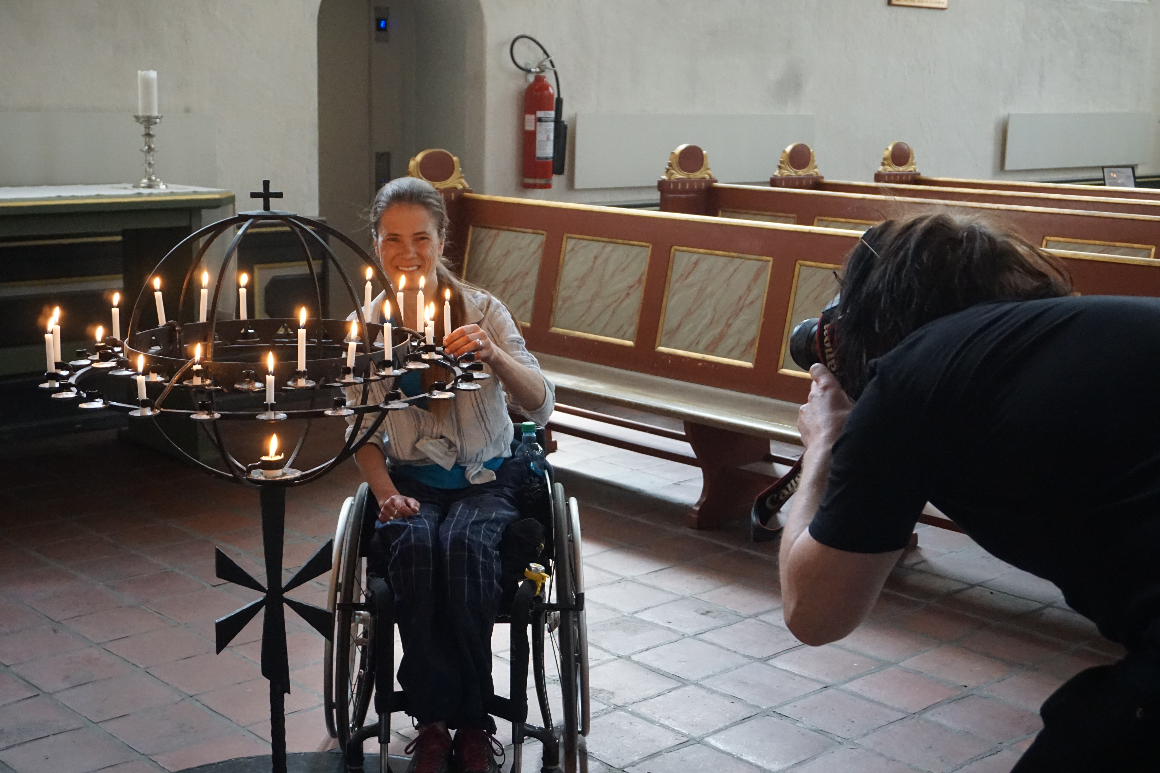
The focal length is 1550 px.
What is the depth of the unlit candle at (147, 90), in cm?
620.0
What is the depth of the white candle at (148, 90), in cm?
620.0
